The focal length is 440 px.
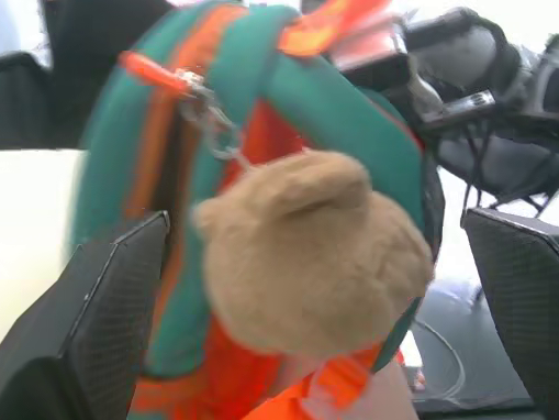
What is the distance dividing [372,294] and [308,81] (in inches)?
4.23

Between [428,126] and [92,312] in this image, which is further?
[428,126]

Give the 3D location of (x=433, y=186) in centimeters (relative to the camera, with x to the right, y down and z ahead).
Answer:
(8.0, -1.2, 22.7)

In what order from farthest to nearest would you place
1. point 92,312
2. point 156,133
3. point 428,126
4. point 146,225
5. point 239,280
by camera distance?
point 428,126
point 156,133
point 239,280
point 146,225
point 92,312

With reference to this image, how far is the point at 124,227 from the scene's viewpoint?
3.31 inches

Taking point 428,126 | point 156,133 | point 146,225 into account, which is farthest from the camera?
point 428,126

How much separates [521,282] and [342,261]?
0.145ft

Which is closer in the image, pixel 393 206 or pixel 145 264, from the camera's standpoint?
pixel 145 264

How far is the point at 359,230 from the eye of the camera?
120 millimetres

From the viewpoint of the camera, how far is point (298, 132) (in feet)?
0.626

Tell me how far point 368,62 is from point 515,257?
0.514ft

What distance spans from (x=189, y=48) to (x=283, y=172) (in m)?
0.099

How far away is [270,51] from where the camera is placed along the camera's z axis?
7.31 inches

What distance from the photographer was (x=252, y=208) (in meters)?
0.118

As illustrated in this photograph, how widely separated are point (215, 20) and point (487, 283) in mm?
161

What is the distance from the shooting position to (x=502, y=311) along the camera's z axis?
0.293ft

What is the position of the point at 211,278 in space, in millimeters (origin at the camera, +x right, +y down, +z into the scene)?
(-20, 20, 128)

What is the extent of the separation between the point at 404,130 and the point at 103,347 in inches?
7.14

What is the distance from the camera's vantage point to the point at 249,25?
0.189m

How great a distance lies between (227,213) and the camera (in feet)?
0.405

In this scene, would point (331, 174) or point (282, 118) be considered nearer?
point (331, 174)

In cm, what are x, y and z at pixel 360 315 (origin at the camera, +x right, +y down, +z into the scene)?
(2.1, 2.8, 11.6)

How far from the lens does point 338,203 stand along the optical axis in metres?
0.118
